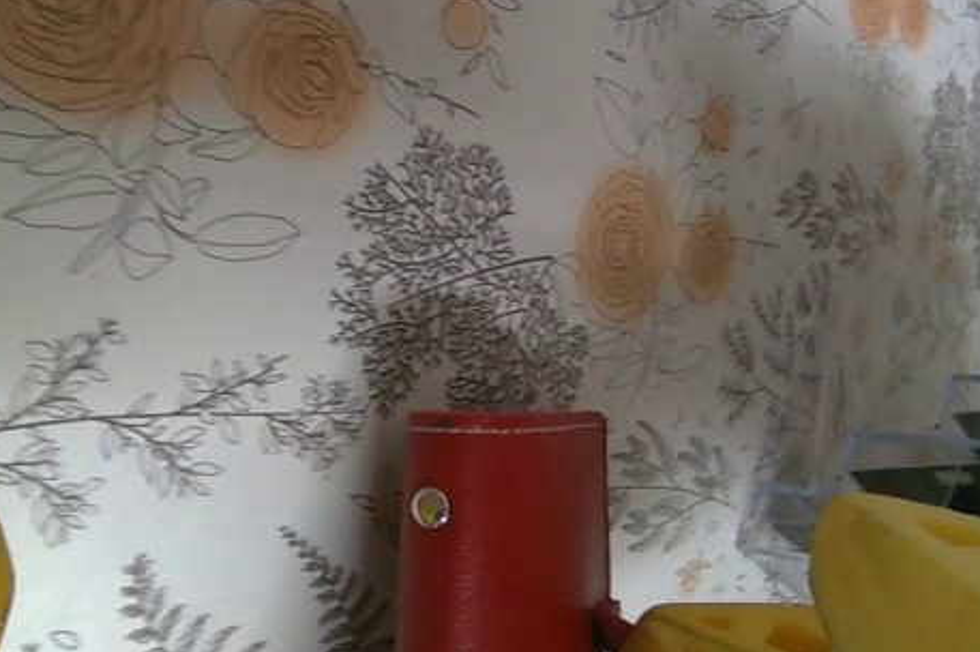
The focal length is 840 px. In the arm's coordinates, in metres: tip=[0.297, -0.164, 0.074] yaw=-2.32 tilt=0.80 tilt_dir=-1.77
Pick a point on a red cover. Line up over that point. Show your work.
Red cover: pixel (502, 584)
Going straight down, the gripper lands at: (169, 423)
Offset right in the image ~ 0.049 m
Offset up in the image ~ -0.034 m
Image right, in the arm's axes = (cos(yaw), sin(yaw)) = (cos(-2.32), sin(-2.32)) = (-0.681, -0.732)
Image up, in the arm's axes = (-sin(yaw), cos(yaw)) = (0.732, -0.681)
Move = offset right * image right + offset up * image up = 0.049 * (-0.681, -0.732) + (-0.034) * (0.732, -0.681) = (-0.058, -0.013) m
New position = tip + move = (0.297, -0.164) + (-0.058, -0.013) = (0.239, -0.177) m
Length of the move = sqrt((-0.058)**2 + (-0.013)**2) = 0.059 m
Already lined up (within 0.02 m)? 0.059 >= 0.02, so no
